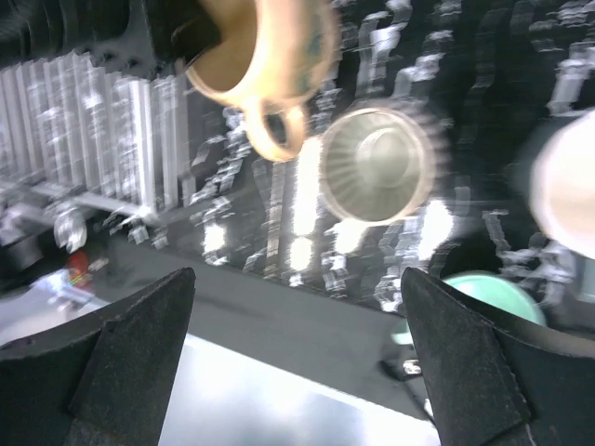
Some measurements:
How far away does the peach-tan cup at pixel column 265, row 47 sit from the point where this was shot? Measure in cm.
21.3cm

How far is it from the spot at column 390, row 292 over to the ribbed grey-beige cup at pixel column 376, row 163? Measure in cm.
13.2cm

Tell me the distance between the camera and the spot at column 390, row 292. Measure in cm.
37.3cm

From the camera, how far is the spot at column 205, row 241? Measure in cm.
44.9cm

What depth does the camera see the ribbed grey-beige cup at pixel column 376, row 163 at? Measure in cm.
34.0cm

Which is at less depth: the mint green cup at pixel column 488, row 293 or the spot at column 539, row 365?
the spot at column 539, row 365

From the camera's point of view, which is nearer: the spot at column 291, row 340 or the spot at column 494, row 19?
the spot at column 494, row 19

